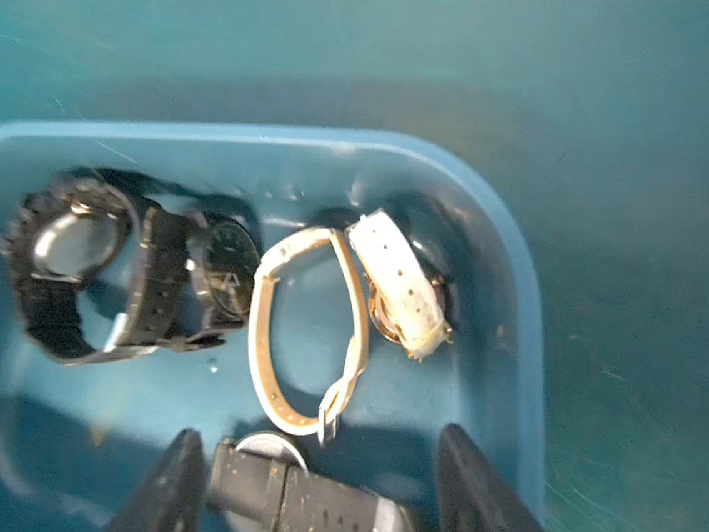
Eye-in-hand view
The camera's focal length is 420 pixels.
Relative to the white-strapped watch at pixel (300, 424), the black-strapped watch at pixel (87, 214) is on the left in the image.
The way the black-strapped watch at pixel (87, 214) must go, vertically in the frame, to land at the white-strapped watch at pixel (300, 424) is down.
